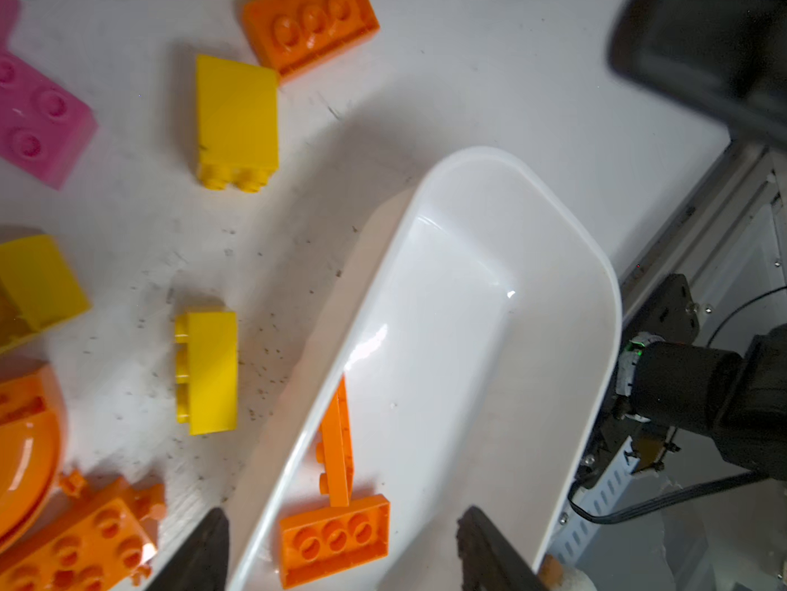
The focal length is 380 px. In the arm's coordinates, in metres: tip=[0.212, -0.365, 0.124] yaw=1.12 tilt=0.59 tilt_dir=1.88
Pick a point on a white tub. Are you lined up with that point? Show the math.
White tub: at (469, 324)
Spot straight below the gripper: (281, 451)
Gap right in the image: about 0.149 m
Gap up in the image: about 0.030 m
Image right, in the arm's axes = (cos(yaw), sin(yaw)) = (cos(1.12), sin(1.12)) = (0.436, 0.900)
Image up, in the arm's axes = (-sin(yaw), cos(yaw)) = (-0.900, 0.436)
Move = gap right * image right + gap up * image up = 0.149 * (0.436, 0.900) + 0.030 * (-0.900, 0.436) = (0.038, 0.147) m
Goal = tip + move = (0.212, -0.365) + (0.038, 0.147) = (0.250, -0.218) m
Distance to move = sqrt(0.038^2 + 0.147^2) = 0.152 m
Lined up (within 0.02 m)? 0.152 >= 0.02, so no
